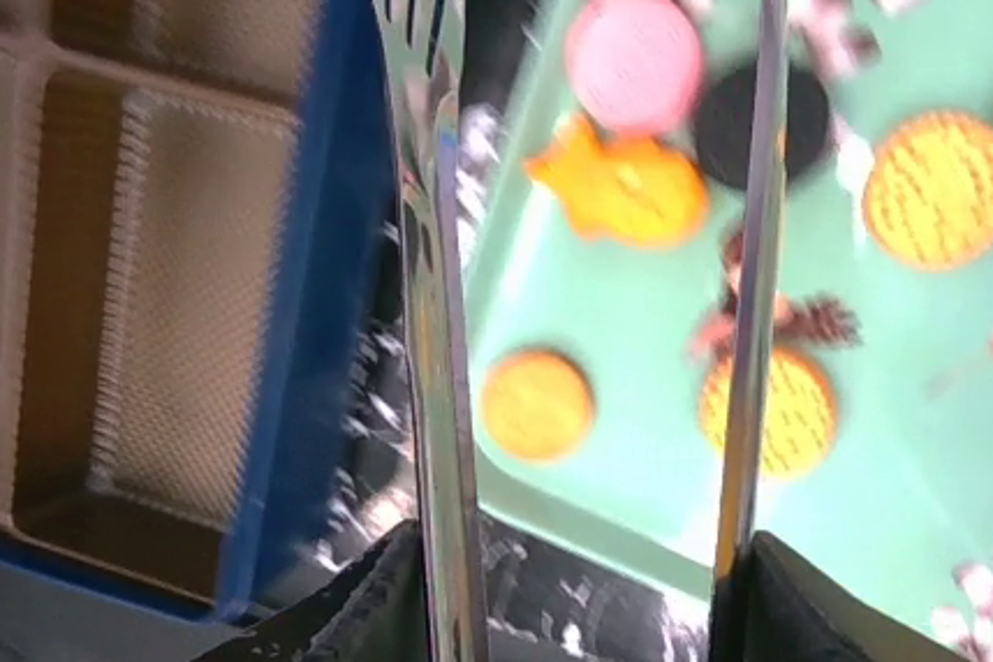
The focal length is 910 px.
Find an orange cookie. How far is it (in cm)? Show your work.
Pixel: (538, 396)
Edge pixels: (538, 350), (538, 461)
Apparent size = 461 − 350 = 111 px
Real size ≈ 4.3 cm
Distance from the camera = focal length × real size ÷ apparent size = 910 × 4.3 ÷ 111 = 35.3 cm
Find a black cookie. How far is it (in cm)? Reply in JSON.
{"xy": [723, 114], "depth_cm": 29.9}
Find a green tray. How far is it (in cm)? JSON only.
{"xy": [929, 484], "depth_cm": 33.3}
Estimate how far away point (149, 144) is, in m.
0.34
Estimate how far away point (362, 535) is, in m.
0.39
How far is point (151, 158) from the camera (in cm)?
33.8
